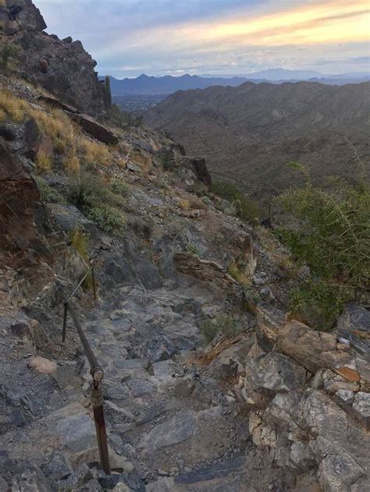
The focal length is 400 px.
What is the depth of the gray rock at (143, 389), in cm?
509.0
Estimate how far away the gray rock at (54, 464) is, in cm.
320.9
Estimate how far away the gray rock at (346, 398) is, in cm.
336.9
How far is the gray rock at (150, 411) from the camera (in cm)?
450.4
